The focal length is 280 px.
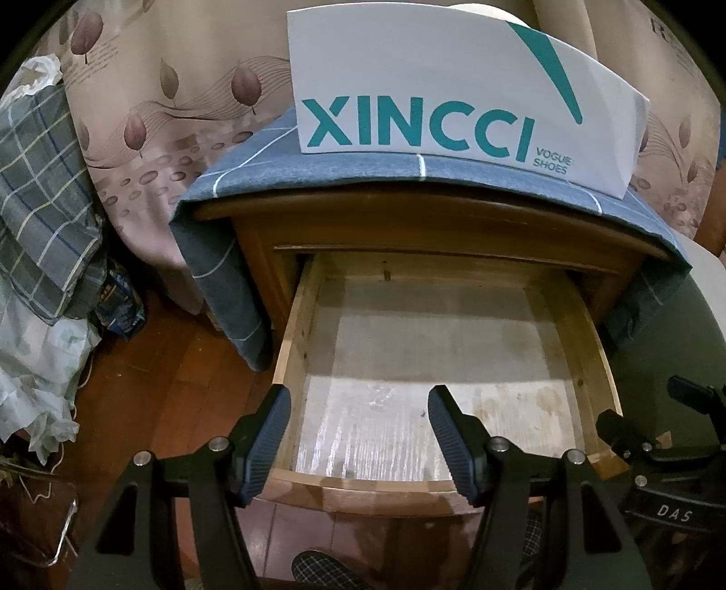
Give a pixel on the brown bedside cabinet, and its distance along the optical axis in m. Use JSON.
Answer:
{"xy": [254, 241], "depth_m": 0.232}

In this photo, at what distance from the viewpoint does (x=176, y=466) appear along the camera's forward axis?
6.2 centimetres

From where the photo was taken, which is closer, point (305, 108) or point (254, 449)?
point (254, 449)

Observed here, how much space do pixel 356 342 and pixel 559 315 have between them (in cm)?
28.9

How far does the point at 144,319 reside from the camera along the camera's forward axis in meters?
0.696

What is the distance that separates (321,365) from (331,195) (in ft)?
0.667

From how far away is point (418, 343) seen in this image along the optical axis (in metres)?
0.330

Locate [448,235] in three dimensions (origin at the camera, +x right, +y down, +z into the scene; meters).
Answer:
(0.072, -0.061, 0.207)

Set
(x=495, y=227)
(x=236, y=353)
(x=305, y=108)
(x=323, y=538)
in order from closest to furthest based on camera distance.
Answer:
1. (x=305, y=108)
2. (x=495, y=227)
3. (x=323, y=538)
4. (x=236, y=353)

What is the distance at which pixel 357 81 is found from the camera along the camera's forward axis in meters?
0.131

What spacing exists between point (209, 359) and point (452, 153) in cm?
66.4

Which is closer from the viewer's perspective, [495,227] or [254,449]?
[254,449]

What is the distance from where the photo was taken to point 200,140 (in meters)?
0.392

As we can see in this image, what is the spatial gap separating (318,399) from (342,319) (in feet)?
0.361

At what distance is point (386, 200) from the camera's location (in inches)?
6.48

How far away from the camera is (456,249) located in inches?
8.60

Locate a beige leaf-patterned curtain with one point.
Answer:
(150, 118)

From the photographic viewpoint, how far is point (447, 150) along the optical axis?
0.162 metres

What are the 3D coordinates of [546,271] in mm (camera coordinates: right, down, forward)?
(278, -60, 341)
